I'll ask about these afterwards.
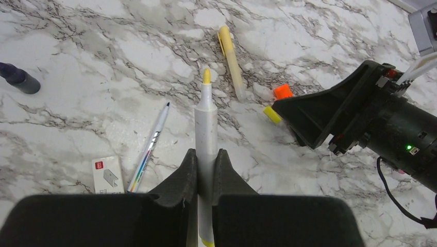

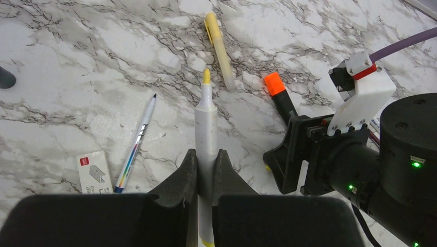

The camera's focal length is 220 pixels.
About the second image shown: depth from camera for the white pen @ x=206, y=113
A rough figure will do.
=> about 4 inches
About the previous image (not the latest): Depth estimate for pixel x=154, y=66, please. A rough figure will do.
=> about 13 inches
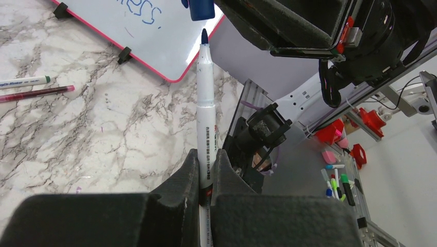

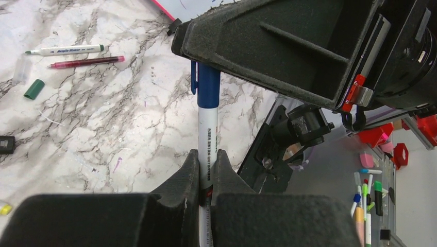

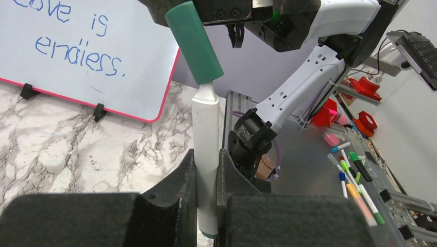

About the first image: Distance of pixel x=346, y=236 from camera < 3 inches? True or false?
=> true
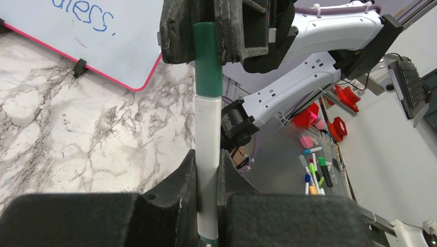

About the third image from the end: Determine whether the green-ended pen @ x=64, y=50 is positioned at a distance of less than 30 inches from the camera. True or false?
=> true
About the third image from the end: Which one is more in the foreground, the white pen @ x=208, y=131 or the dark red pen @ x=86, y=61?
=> the white pen
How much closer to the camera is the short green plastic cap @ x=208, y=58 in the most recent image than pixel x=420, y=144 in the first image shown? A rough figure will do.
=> 4 inches
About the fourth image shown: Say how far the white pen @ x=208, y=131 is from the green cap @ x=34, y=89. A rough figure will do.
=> about 14 inches
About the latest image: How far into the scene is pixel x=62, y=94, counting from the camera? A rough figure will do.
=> about 17 inches
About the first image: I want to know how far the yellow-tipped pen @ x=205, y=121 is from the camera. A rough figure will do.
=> about 4 inches
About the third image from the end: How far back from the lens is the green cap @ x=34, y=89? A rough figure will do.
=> about 13 inches
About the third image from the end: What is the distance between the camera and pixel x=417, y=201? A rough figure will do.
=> about 83 inches
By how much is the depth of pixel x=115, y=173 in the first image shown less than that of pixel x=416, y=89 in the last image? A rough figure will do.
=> 14 inches
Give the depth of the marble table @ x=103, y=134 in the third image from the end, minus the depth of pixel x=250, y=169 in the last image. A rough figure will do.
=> -9 inches
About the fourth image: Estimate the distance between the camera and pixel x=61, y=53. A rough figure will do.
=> about 14 inches
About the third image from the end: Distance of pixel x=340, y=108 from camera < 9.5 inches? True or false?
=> true
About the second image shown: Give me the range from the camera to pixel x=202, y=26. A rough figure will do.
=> about 14 inches
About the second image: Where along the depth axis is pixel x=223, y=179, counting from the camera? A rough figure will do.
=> about 4 inches
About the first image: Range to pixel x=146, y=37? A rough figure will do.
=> about 13 inches
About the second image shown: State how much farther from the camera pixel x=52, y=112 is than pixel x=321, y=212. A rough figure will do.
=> about 9 inches
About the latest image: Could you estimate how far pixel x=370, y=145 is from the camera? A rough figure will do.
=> about 97 inches
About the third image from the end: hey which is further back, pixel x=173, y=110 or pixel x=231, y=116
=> pixel x=231, y=116
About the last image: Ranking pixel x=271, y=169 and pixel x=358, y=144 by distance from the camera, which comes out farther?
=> pixel x=358, y=144
